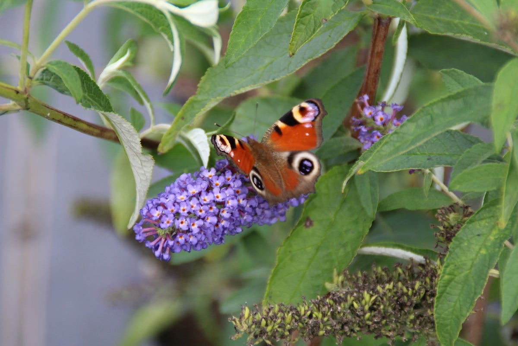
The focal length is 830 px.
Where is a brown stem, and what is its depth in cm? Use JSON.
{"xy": [372, 64], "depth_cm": 41.0}
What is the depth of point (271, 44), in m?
0.403
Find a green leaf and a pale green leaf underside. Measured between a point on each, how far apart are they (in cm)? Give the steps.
Green leaf: at (259, 68), depth: about 39.9 cm
Pale green leaf underside: at (134, 160), depth: about 39.5 cm
Difference across the image: about 7.4 cm
Depth difference = 39.9 - 39.5 = 0.4 cm
Total distance = sqrt(difference across the image^2 + depth difference^2) = sqrt(7.4^2 + 0.4^2) = 7.4 cm
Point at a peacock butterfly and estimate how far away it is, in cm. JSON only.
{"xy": [279, 153], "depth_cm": 42.6}
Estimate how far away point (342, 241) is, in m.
0.404
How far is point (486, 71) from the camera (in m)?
0.454
